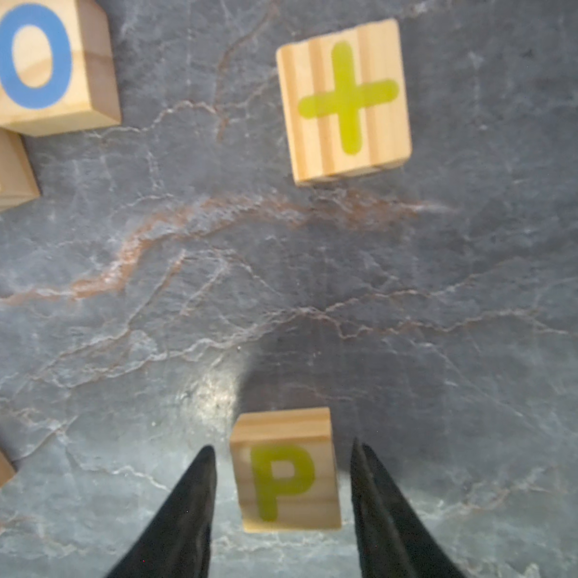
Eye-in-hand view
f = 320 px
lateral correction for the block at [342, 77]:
right
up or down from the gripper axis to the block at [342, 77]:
up
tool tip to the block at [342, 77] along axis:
3 cm
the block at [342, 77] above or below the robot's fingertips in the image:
above
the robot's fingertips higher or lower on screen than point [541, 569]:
higher
